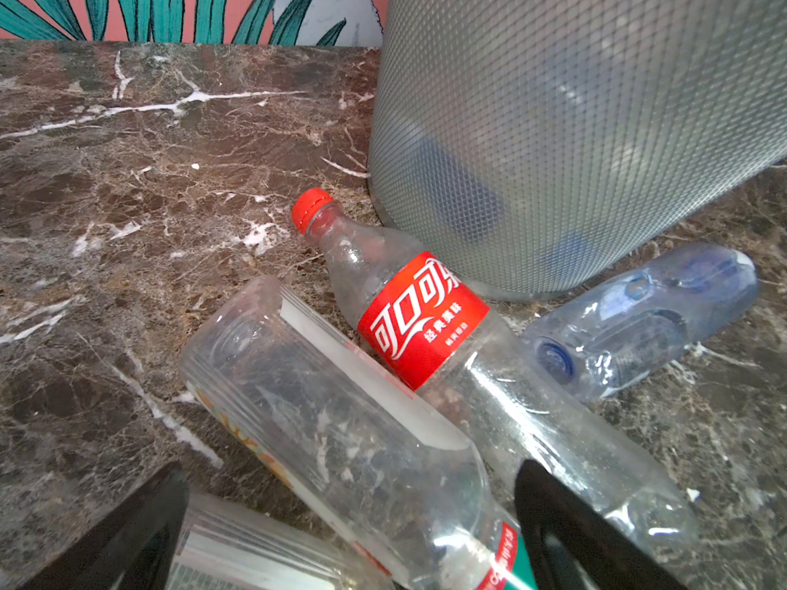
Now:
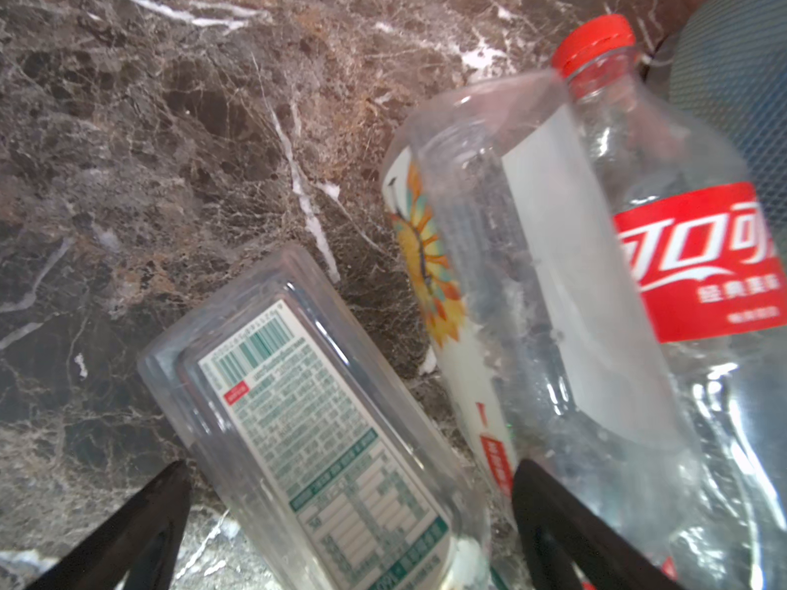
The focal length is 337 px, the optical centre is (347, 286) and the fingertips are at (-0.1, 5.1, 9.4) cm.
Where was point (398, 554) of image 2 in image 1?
out of view
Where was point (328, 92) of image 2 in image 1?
[153, 324]
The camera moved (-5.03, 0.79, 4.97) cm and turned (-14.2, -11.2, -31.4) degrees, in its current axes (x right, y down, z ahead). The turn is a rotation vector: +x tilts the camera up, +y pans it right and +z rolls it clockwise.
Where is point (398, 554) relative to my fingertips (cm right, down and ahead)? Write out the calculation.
Match in image 1: out of view, so can't triangulate
Estimated depth ≈ 8.2 cm
Right of the camera ≈ 1.3 cm
Down from the camera ≈ 6.2 cm
From the fingertips = (right, down, depth) - fingertips = (1.3, 6.2, 8.2) - (-0.1, 5.1, 9.4) = (1.4, 1.1, -1.2) cm
Between the fingers? yes
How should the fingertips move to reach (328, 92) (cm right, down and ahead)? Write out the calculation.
Match in image 1: (153, 324)
Lens distortion: small
With the camera's turn undone = (153, 324) rotated by (14.2, 11.2, 31.4) degrees = (255, 159)
Disparity in x = 255 - 328 = -73 px
Pixels from centre = 255 - 347 = -92 px
Depth = (focal length × move right - pixels from centre × move ahead) / disparity = (337 × (-5.03) - (-92) × 4.97) / (-73) = (-1695.11 - (-457.24)) / (-73) = -1237.87 / (-73) = 17.0 cm
Right of the camera ≈ -1.0 cm
Down from the camera ≈ -9.2 cm
From the fingertips = (right, down, depth) - fingertips = (-1.0, -9.2, 17.0) - (-0.1, 5.1, 9.4) = (-0.9, -14.3, 7.6) cm
Between the fingers? no
